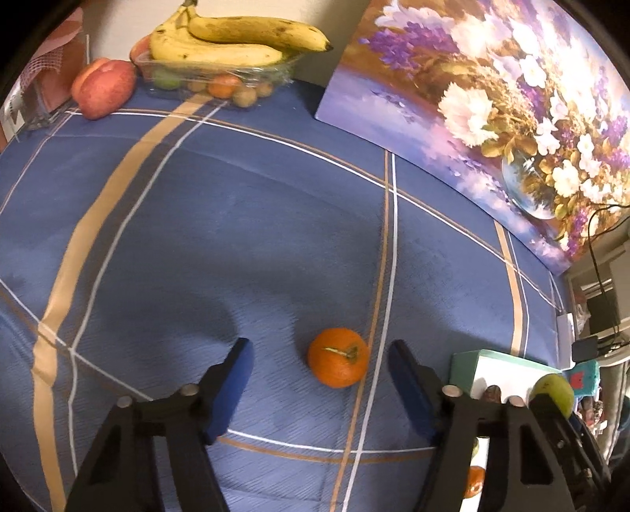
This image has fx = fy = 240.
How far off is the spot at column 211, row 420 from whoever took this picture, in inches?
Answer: Maybe 2.4 inches.
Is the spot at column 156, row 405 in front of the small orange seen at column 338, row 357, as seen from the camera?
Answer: Yep.
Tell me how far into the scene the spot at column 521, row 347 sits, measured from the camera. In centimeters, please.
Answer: I'd estimate 21.8 centimeters.
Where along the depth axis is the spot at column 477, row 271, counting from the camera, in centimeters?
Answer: Around 22.5 centimeters.
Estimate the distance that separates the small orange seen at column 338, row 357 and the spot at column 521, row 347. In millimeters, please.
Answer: Somewhere around 269 millimeters.
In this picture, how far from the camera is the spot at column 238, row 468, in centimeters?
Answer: Its depth is about 10.7 centimeters.
